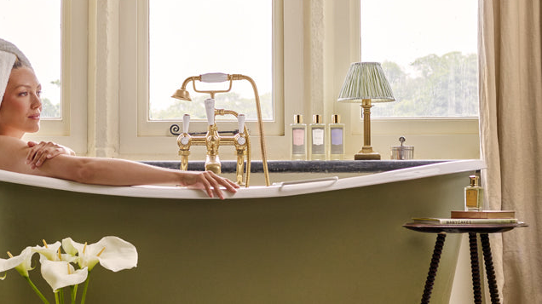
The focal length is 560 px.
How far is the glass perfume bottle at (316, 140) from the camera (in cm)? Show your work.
Edges: (317, 114), (318, 160)
Real size ≈ 19.4 cm
Size in pixels = √((318 − 317)² + (160 − 114)²) = 46 px
Distance = focal length × real size / size in pixels = 560 × 19.4 / 46 = 236.2 cm
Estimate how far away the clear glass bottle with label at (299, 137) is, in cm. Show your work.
Edges: (298, 114), (299, 160)
Real size ≈ 19.6 cm
Size in pixels = √((299 − 298)² + (160 − 114)²) = 46 px
Distance = focal length × real size / size in pixels = 560 × 19.6 / 46 = 238.6 cm
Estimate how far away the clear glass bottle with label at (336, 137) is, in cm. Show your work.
Edges: (336, 114), (336, 160)
Real size ≈ 19.6 cm
Size in pixels = 160 − 114 = 46 px
Distance = focal length × real size / size in pixels = 560 × 19.6 / 46 = 238.6 cm
